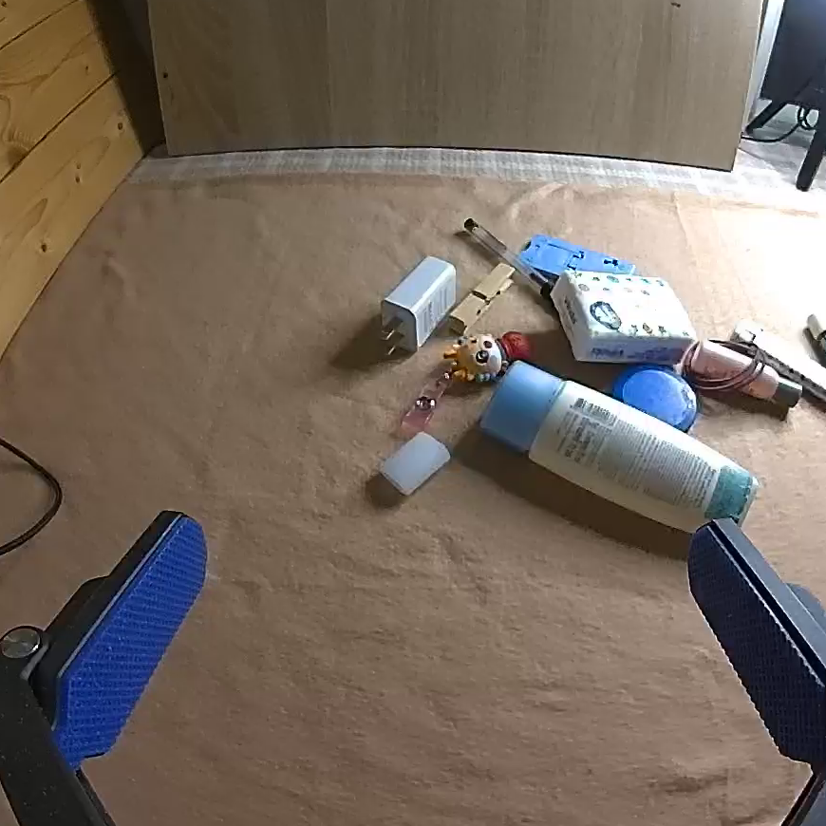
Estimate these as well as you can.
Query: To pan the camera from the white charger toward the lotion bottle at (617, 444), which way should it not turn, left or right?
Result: left
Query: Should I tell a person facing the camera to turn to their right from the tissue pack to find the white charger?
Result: yes
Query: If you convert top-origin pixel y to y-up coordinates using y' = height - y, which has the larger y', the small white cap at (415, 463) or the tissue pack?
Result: the tissue pack
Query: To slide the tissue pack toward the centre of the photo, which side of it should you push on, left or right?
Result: right
